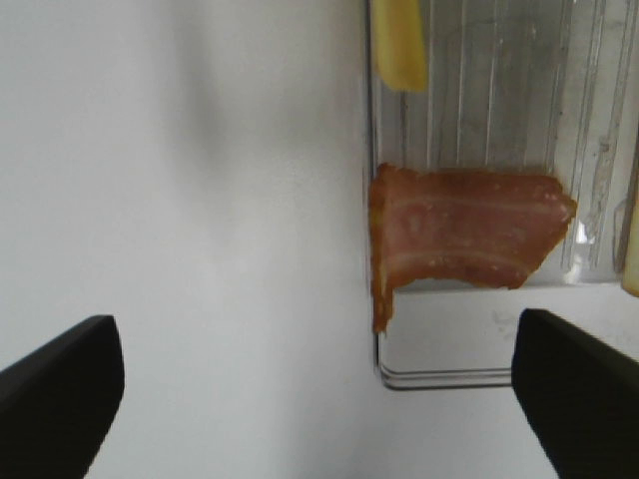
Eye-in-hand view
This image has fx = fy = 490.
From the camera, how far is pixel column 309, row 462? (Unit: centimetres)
25.3
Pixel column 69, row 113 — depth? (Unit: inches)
7.5
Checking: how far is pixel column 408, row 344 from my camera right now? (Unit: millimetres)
225
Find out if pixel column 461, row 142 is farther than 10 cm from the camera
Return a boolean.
true
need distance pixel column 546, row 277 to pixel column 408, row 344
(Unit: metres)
0.066
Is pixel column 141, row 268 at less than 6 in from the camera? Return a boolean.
false
